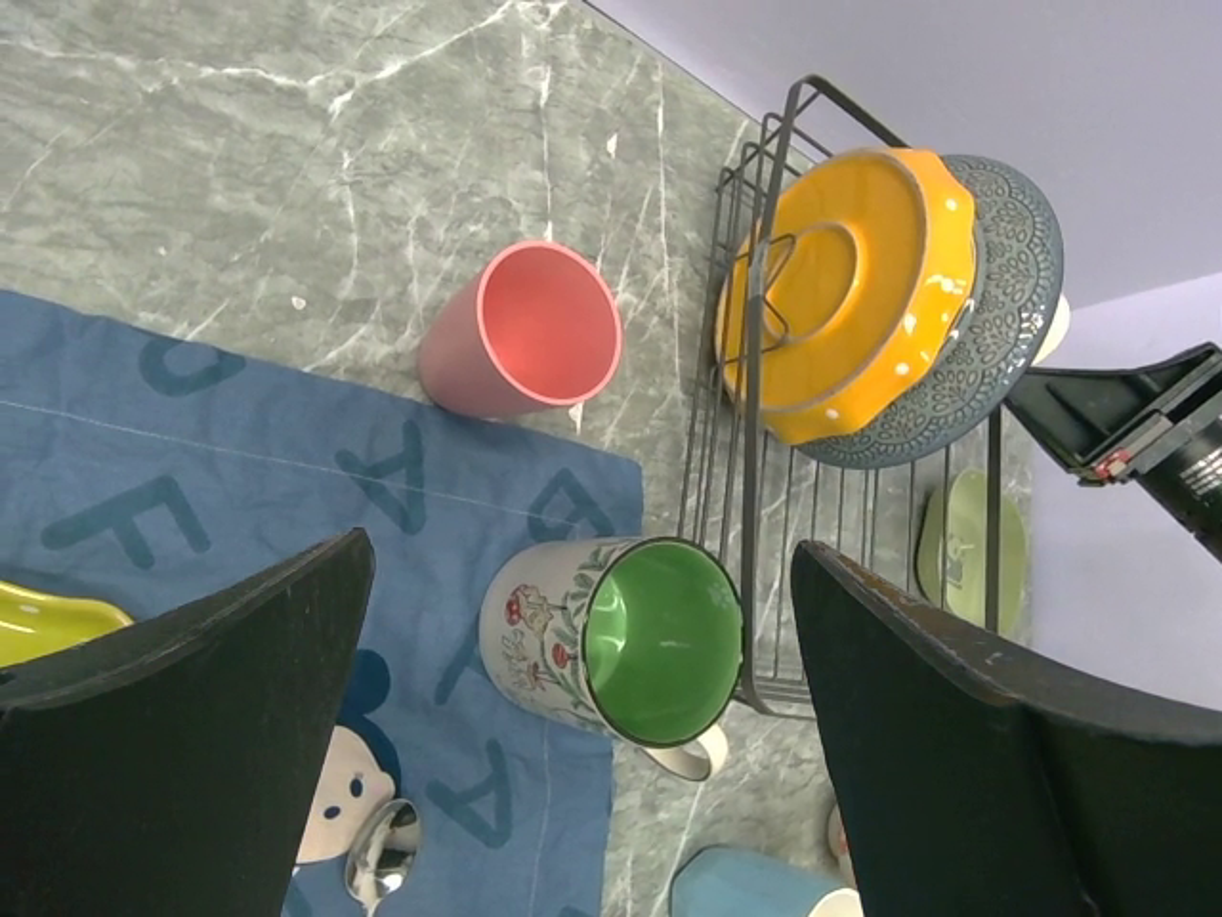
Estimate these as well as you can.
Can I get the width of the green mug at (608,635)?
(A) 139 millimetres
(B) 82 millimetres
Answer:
A
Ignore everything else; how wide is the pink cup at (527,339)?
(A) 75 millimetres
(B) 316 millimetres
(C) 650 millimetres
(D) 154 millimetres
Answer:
A
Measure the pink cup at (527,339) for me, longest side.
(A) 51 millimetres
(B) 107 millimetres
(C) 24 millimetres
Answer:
B
